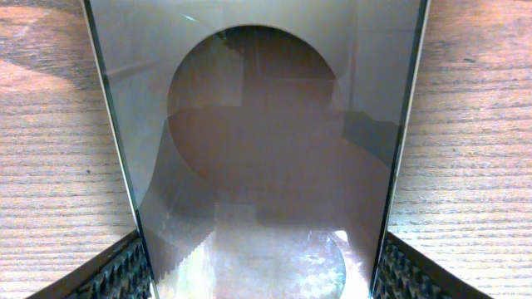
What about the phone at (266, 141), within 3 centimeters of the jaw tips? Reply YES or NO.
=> NO.
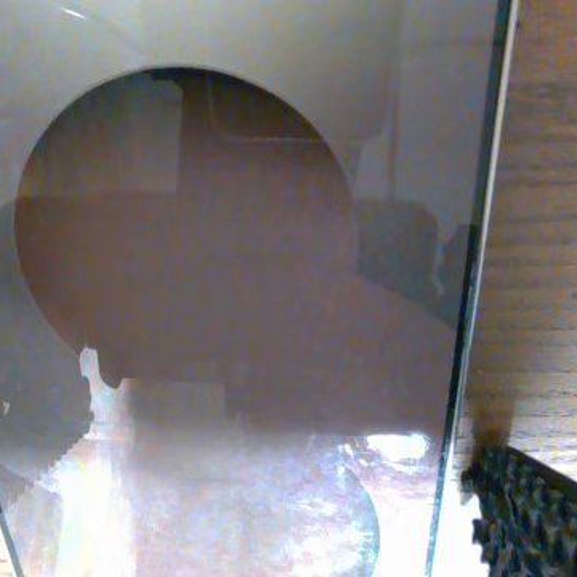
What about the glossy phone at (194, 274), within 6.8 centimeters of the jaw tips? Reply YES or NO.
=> YES.
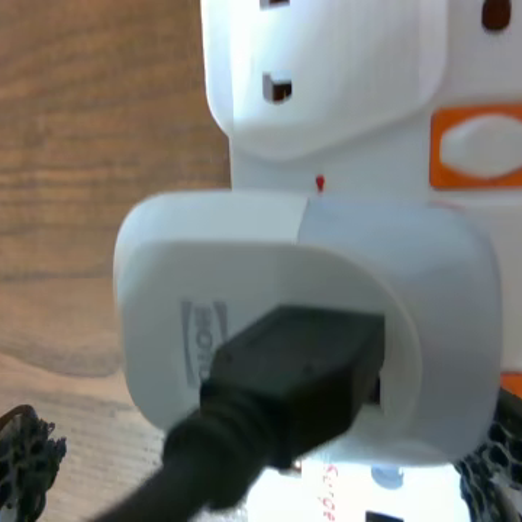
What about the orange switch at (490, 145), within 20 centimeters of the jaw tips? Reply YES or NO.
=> YES.
